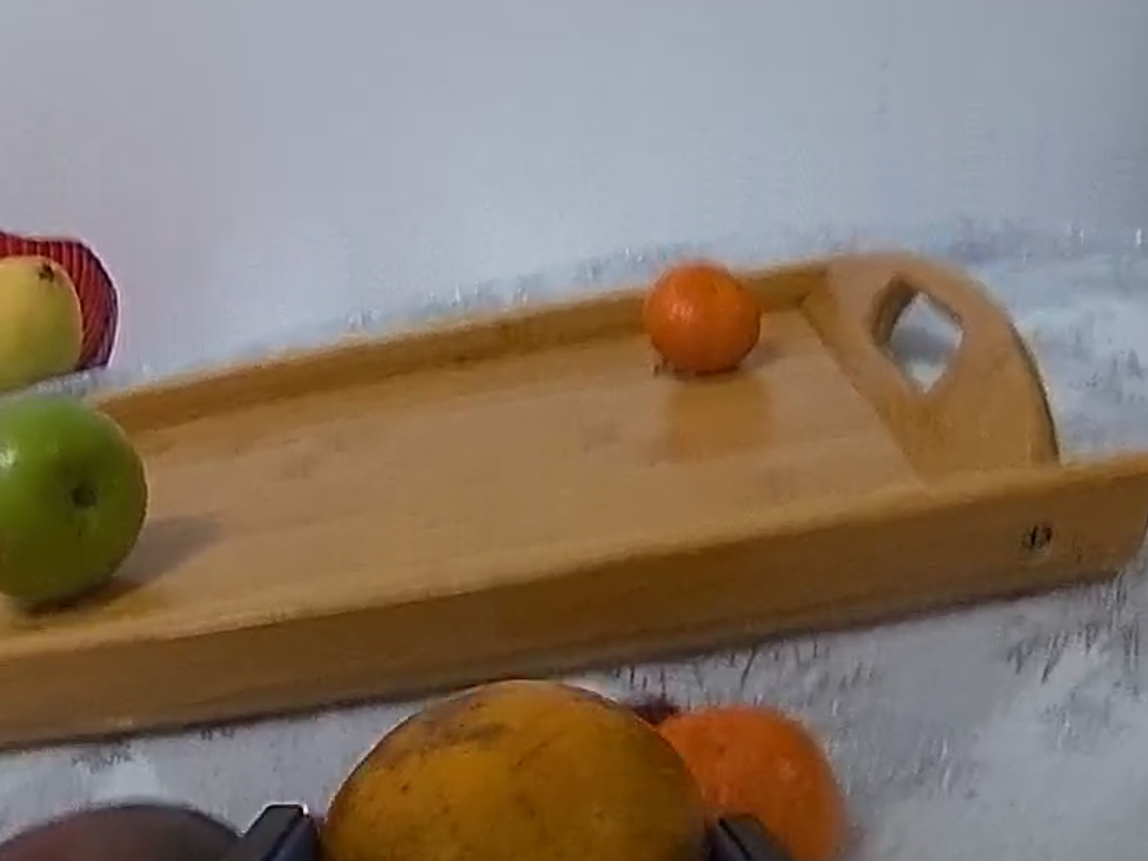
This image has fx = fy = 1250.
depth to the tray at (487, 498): 34.8 centimetres
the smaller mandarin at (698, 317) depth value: 39.7 centimetres
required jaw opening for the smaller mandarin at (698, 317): 3.8 centimetres
